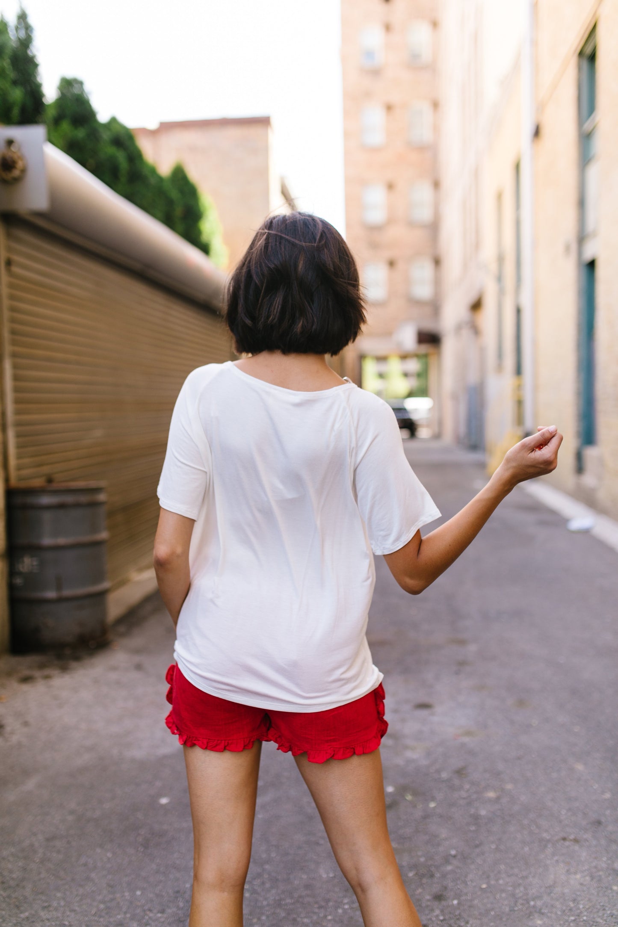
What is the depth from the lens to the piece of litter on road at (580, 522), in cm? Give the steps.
Opposite edges: (566, 524), (595, 523)
True size across the view: about 32.2 cm
Size in the image = sqrt((595 - 566)^2 + (524 - 523)^2) = 29 px
Focal length: about 810 px
Distance from the camera = focal length * true size / size in the image = 810 * 32.2 / 29 = 899.4 cm
